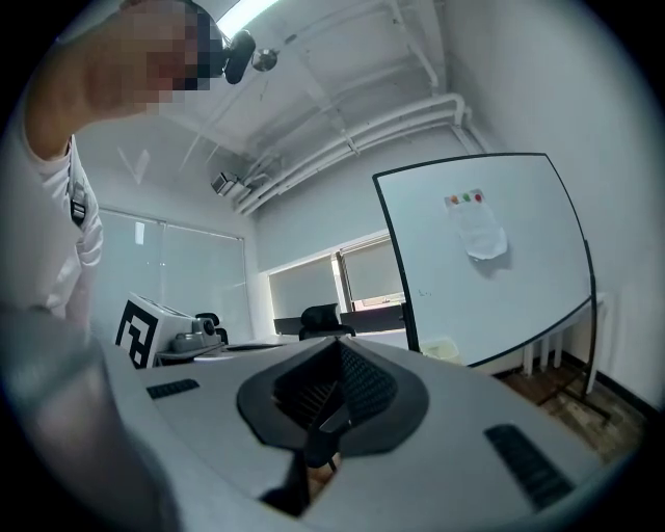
farther from camera: pixel x=228, y=236 or pixel x=370, y=209?
[1] pixel x=370, y=209 [2] pixel x=228, y=236
2
Estimate depth: pixel x=442, y=267.
[1] 0.53 m [2] 0.93 m
1
How far does pixel x=410, y=309 lie from the point of view of this shot?
[1] 2.20 m [2] 0.54 m [3] 1.09 m
2
What is the distance between the camera and pixel x=287, y=257?
[1] 1.01 m [2] 1.49 m [3] 2.21 m
3
Work out how far pixel x=386, y=335 is from the camera's viewpoint.
[1] 2.94 m [2] 1.43 m [3] 0.70 m
2
Range to pixel x=231, y=151?
[1] 2.04 m [2] 1.13 m
1
